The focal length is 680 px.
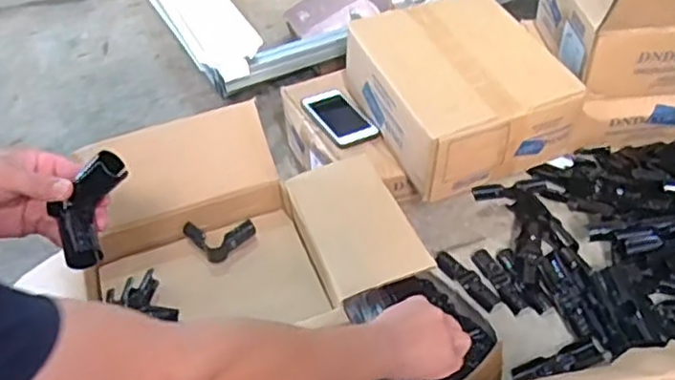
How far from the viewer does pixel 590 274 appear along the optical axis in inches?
39.00

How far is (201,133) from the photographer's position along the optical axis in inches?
42.43

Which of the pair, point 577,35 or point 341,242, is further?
point 577,35

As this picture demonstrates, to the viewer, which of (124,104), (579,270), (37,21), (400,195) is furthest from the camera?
(37,21)

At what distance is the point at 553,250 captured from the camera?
1.031m

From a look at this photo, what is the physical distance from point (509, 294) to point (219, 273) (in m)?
0.430

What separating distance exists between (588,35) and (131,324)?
35.44 inches

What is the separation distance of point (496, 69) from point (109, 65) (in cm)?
98.7

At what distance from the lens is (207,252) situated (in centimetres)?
101.2

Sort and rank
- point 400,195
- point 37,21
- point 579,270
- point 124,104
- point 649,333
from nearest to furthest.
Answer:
point 649,333 < point 579,270 < point 400,195 < point 124,104 < point 37,21

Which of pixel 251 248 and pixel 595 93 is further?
pixel 595 93

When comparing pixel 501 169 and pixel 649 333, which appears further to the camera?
pixel 501 169

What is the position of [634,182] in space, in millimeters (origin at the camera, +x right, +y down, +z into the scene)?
(479, -12, 1099)

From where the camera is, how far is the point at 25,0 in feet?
6.301

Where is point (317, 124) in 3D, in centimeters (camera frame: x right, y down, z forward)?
(-3.3, -11.2, 116.4)

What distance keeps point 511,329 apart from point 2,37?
1511 millimetres

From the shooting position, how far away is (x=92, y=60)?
1.671m

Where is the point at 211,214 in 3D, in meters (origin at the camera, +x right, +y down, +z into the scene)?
(-0.193, 0.037, 1.047)

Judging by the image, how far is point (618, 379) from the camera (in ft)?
2.536

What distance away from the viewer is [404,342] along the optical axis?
70.8cm

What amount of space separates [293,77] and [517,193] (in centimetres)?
57.9

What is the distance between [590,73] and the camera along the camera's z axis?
1.136 m

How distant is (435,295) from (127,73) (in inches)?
39.12
